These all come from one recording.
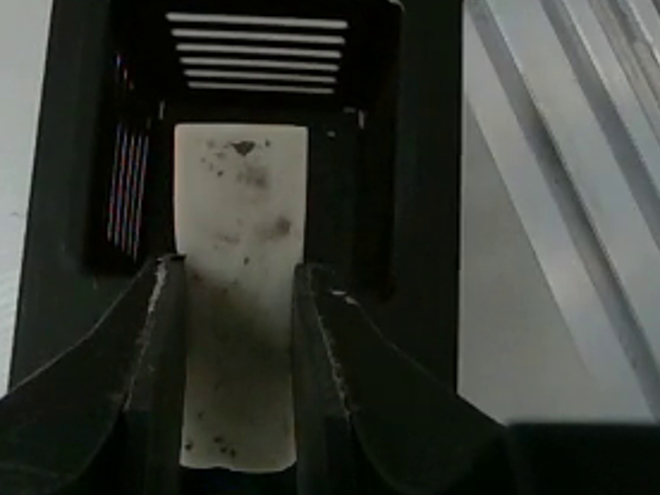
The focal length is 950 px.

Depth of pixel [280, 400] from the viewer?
14.9 centimetres
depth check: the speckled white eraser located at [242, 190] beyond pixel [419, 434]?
yes
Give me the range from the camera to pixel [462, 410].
9.0 centimetres
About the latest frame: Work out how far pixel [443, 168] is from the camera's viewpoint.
23.5 centimetres
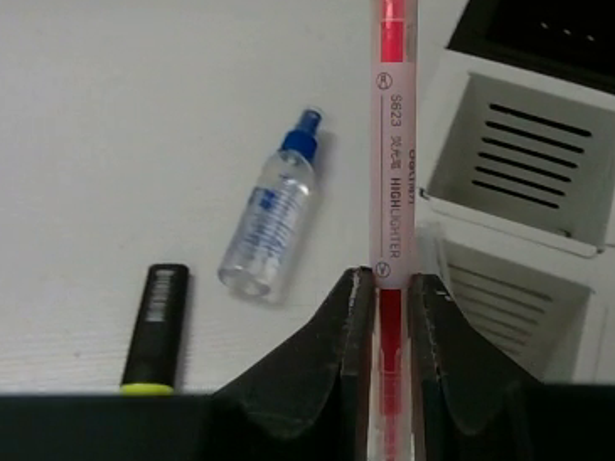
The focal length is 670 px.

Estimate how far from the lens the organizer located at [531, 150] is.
32.1 centimetres
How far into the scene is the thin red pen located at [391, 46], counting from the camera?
12.6 centimetres
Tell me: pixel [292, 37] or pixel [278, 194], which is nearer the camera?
pixel [278, 194]
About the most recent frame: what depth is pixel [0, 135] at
46.7 centimetres
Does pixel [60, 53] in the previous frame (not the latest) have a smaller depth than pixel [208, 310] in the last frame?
yes
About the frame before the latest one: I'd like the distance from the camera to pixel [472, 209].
36.6 centimetres
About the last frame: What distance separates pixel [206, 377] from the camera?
36.8 centimetres
